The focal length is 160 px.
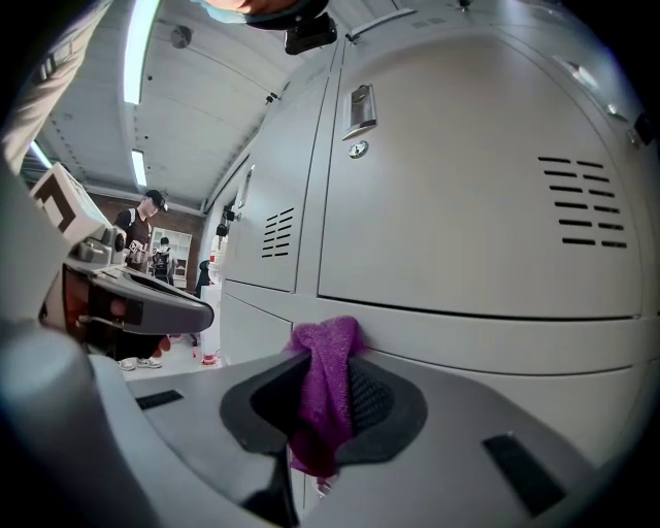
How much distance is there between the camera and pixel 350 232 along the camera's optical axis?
122mm

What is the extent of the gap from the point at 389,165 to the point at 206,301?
146.6 cm

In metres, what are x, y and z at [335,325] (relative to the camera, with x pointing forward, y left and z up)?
(0.104, -0.004, -0.041)

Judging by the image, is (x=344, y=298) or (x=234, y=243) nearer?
(x=344, y=298)

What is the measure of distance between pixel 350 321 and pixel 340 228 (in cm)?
7.4

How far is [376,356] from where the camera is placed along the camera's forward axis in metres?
0.089

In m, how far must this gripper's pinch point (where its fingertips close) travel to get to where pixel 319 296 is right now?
0.039

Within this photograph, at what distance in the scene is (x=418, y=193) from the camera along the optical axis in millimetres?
91

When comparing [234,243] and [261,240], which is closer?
[261,240]

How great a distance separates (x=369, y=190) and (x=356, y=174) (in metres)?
0.024

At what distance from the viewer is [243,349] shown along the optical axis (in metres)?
0.224

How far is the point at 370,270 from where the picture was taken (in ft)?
0.352

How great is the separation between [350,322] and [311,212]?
0.110 metres

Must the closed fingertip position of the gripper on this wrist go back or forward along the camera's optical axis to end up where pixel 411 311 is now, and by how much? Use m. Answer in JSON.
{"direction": "back", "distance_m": 0.020}

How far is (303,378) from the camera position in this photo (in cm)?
8.2

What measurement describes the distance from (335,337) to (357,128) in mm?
193

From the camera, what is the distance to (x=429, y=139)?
0.280 ft

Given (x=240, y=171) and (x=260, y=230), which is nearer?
(x=260, y=230)

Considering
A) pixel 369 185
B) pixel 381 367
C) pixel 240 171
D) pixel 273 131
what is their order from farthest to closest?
pixel 240 171
pixel 273 131
pixel 369 185
pixel 381 367

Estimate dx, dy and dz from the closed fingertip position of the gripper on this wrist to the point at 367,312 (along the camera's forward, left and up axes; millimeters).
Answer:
(-2, -33, 20)

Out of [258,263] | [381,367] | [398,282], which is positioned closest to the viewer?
[381,367]

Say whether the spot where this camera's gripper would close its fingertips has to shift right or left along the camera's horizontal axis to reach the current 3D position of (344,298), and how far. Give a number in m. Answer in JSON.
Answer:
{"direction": "right", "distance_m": 0.019}

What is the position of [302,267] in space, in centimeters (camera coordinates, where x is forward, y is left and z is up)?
(15.2, 2.7, -0.1)

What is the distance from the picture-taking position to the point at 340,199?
132 millimetres

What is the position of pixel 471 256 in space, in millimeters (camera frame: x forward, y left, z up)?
(69, -78, 6)

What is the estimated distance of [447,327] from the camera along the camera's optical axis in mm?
72

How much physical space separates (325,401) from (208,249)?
382.5 cm
